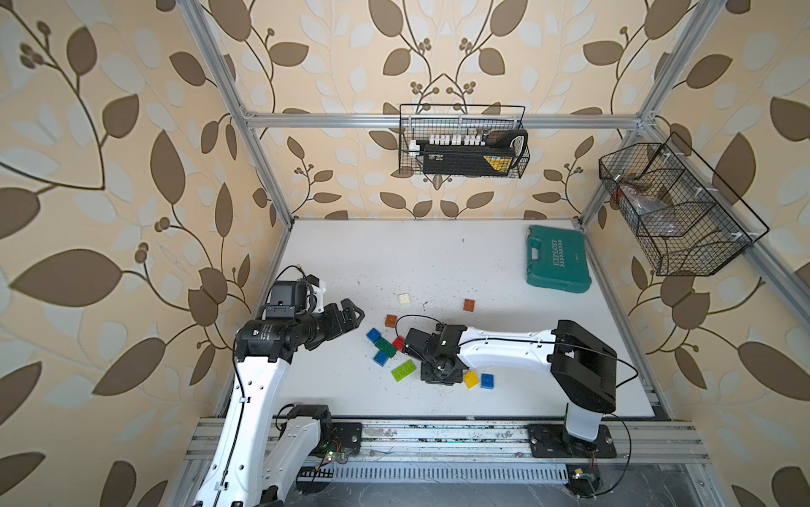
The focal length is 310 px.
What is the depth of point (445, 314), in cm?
98.0
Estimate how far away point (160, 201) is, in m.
0.664
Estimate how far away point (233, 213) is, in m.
0.926
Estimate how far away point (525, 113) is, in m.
0.889
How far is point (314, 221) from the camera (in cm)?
125.0
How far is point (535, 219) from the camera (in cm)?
125.6
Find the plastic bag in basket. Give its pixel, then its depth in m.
(655, 213), 0.705 m
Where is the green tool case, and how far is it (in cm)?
(557, 257), 104.0 cm
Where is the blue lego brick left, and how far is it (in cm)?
(380, 358), 86.7 cm
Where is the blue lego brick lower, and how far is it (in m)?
(487, 381), 0.832 m
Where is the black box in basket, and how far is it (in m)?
(501, 151), 0.841 m
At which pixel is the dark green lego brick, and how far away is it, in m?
(386, 347), 0.897 m
